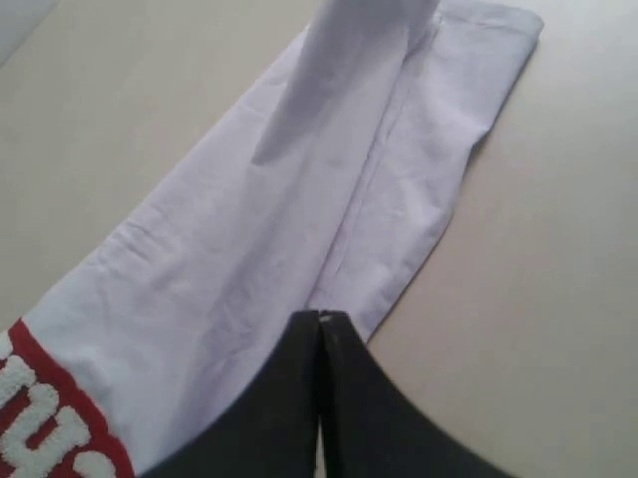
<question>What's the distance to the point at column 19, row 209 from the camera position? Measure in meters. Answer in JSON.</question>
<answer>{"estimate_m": 0.411}</answer>
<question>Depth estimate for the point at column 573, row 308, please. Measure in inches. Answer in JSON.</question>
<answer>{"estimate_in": 10.7}</answer>
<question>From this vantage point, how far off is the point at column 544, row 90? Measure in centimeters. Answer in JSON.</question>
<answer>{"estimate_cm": 33.7}</answer>
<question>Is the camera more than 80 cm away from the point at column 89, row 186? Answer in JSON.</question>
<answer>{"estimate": false}</answer>
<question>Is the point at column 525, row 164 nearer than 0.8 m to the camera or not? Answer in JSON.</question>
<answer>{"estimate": true}</answer>
